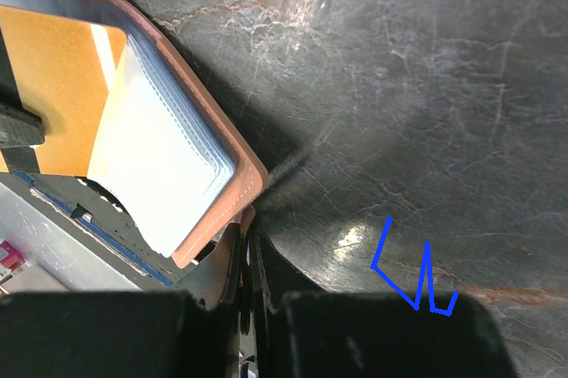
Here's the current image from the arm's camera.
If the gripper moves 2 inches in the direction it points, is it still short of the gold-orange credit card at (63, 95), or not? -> Nope.
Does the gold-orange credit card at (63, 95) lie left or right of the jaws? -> Left.
